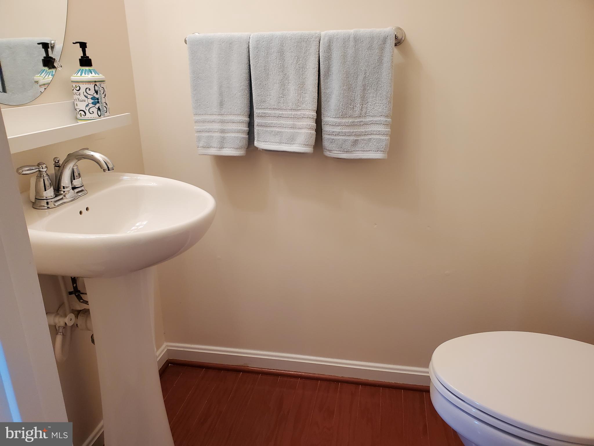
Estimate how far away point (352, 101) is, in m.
1.264
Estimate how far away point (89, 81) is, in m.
1.099
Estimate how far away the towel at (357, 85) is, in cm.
130.0
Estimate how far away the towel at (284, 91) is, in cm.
133.1
